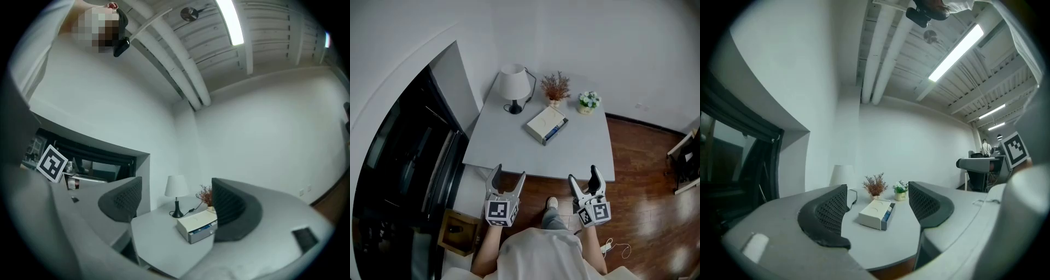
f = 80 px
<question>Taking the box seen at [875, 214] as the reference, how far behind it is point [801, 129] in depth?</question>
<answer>4.7 in</answer>
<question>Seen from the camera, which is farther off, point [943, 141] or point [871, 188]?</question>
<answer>Point [943, 141]</answer>
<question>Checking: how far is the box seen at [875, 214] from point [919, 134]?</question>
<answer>69.9 in</answer>
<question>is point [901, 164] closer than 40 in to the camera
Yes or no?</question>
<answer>No</answer>
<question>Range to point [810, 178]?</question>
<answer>20.3 in</answer>
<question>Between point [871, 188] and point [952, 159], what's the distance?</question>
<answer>101.2 in</answer>
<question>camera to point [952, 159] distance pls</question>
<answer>74.0 in</answer>
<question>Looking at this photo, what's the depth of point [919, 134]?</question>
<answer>69.3 in</answer>
